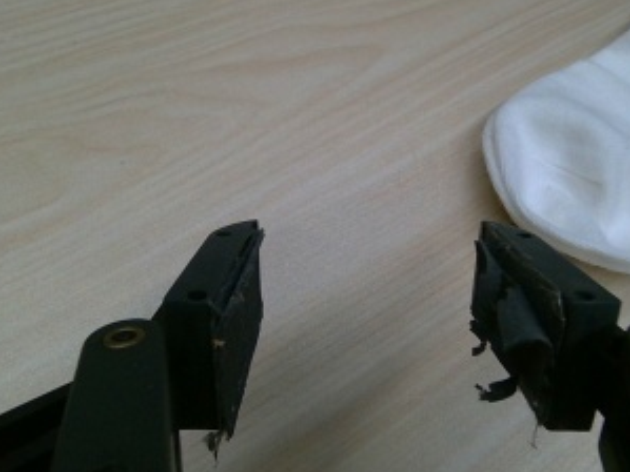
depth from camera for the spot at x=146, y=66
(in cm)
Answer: 16.7
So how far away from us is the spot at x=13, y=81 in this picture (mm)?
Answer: 160
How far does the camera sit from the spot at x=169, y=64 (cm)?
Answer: 16.8
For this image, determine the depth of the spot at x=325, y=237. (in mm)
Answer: 138
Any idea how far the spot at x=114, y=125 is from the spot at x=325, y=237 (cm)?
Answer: 8.0
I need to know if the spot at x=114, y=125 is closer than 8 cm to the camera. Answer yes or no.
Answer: No.
